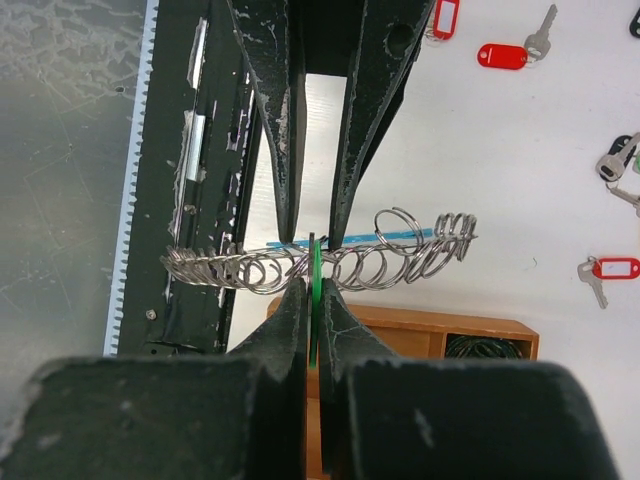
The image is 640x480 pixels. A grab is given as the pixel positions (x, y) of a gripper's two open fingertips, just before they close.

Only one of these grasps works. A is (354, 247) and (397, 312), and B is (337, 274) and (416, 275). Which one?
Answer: B

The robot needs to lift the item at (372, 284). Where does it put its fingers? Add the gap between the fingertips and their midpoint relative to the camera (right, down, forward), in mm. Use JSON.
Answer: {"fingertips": [[366, 297], [371, 266]], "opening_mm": 33, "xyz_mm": [50, 42, 403]}

